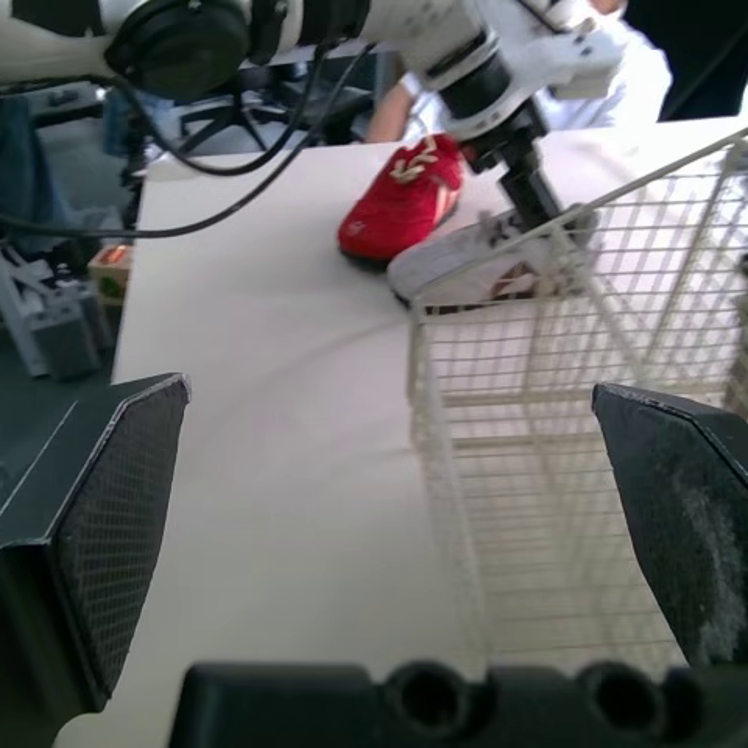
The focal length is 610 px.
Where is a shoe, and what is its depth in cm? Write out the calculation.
Pixel: (412, 195)
Opposite edges: (374, 179), (437, 226)
Span in pixels = sqrt((437 - 374)**2 + (226 - 179)**2) = 79 px
Physical span ~ 6.9 cm
Distance = focal length * physical span / span in pixels = 610 * 6.9 / 79 = 53.3 cm
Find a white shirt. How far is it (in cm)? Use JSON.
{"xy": [641, 84], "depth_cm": 90.5}
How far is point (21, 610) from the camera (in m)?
0.059
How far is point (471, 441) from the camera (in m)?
0.356
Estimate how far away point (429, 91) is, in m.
0.393
